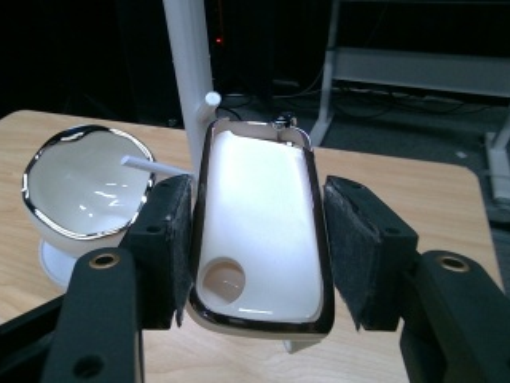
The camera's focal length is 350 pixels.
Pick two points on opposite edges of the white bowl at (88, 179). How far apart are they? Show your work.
Real size ≈ 12.7 cm
Edges: (51, 243), (117, 129)
Size in the image = sqrt((117 - 51)^2 + (243 - 129)^2) = 132 px
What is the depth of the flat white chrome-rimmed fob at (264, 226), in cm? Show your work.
Real size ≈ 3.3 cm
Edges: (193, 223), (324, 229)
Size in the image = sqrt((324 - 193)^2 + (229 - 223)^2) = 131 px
Depth = focal length * real size / size in the image = 350 * 3.3 / 131 = 8.8 cm
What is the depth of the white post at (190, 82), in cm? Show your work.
Real size ≈ 1.8 cm
Edges: (177, 85), (210, 80)
Size in the image = sqrt((210 - 177)^2 + (85 - 80)^2) = 33 px
Depth = focal length * real size / size in the image = 350 * 1.8 / 33 = 19.1 cm
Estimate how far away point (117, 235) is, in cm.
31.0
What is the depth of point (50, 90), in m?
1.520
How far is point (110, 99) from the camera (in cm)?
171.6
